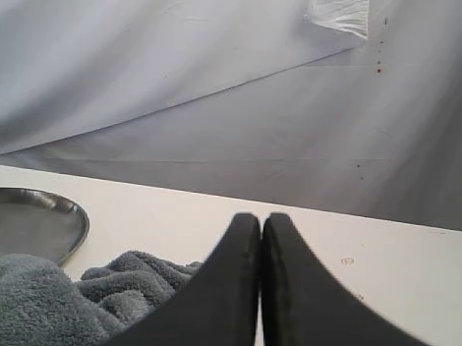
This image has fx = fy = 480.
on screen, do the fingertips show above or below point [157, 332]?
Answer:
above
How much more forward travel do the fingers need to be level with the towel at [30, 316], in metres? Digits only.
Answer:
0.143
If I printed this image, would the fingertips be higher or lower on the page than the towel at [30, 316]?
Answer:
higher
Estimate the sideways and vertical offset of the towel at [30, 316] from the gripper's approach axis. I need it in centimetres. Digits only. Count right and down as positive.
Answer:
-13.6, 13.2
